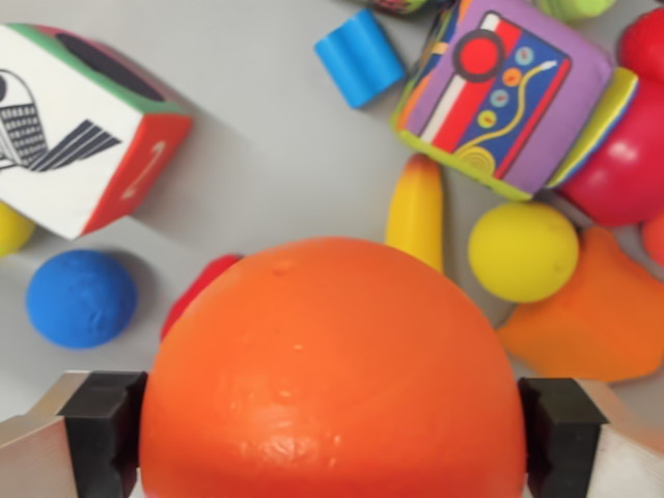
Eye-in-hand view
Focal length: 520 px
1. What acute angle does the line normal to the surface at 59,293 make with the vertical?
Roughly 24 degrees.
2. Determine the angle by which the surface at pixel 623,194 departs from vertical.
Roughly 66 degrees.
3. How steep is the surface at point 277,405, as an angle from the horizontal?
Roughly 41 degrees.
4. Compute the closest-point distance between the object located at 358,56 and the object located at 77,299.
Roughly 17.0 centimetres.
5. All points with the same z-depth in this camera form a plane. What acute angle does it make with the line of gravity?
Roughly 74 degrees.
